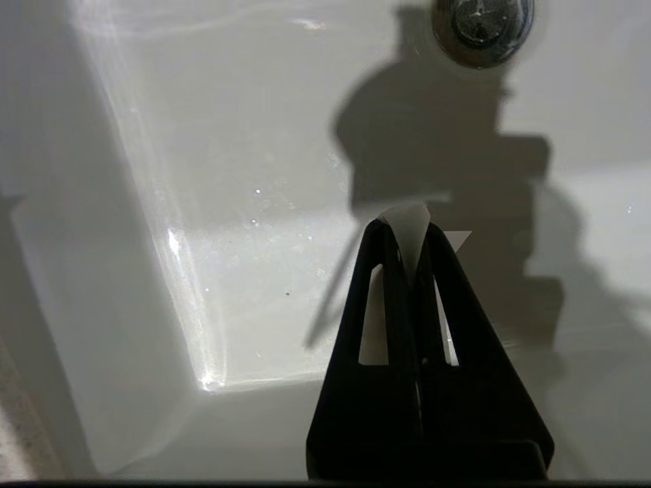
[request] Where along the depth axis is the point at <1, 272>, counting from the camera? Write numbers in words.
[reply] Two hundred twenty-nine millimetres
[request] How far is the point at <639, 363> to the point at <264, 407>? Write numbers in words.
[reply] Two hundred forty-three millimetres
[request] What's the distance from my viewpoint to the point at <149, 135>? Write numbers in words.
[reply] Two hundred ninety millimetres
